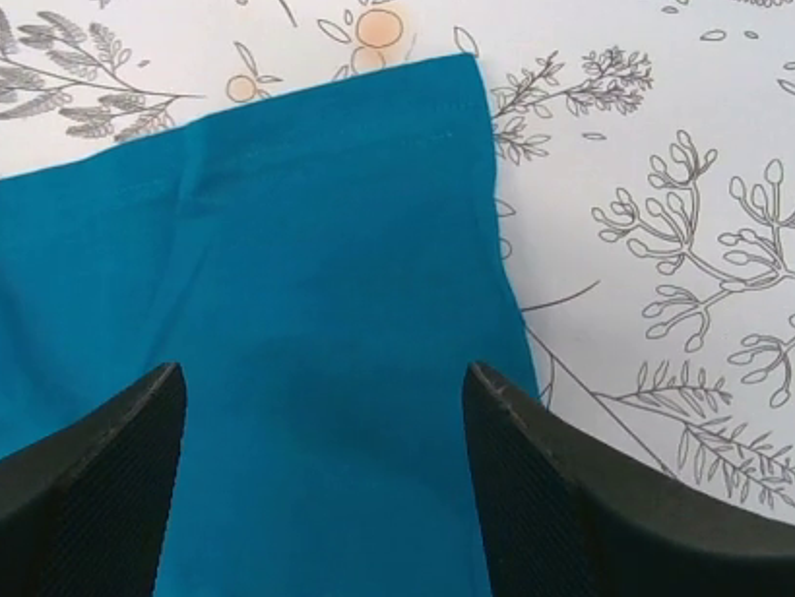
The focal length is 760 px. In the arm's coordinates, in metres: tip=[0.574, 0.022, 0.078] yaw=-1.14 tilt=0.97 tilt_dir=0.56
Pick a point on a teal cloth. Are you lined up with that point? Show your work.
Teal cloth: pixel (295, 245)
Going straight down, the gripper lands at: (364, 371)
Offset right in the picture ≈ -0.019 m
Offset up in the picture ≈ 0.034 m
Picture right, in the arm's axes = (cos(yaw), sin(yaw)) = (cos(-1.14), sin(-1.14)) = (0.418, -0.909)
Picture up, in the arm's axes = (-sin(yaw), cos(yaw)) = (0.909, 0.418)
Move = offset right · picture right + offset up · picture up = -0.019 · (0.418, -0.909) + 0.034 · (0.909, 0.418) = (0.023, 0.031) m
Goal = tip + move = (0.574, 0.022) + (0.023, 0.031) = (0.597, 0.053) m
Distance to move = √(0.023² + 0.031²) = 0.039 m
Lined up (within 0.02 m)? 0.039 ≥ 0.02, so no
